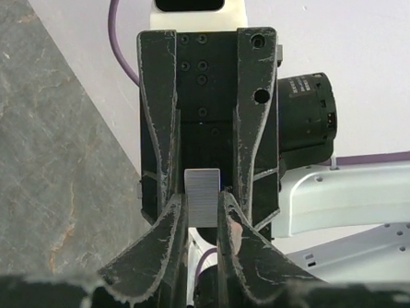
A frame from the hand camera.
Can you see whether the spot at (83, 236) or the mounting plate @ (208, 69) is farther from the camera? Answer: The spot at (83, 236) is further.
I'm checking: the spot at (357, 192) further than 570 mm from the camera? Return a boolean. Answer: false
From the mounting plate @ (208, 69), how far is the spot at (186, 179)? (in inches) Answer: Around 3.8 in.
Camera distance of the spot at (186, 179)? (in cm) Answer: Around 14.6 cm.
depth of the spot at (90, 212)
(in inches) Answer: Close to 19.4 in.
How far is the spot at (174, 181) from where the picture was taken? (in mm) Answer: I'd say 177 mm.
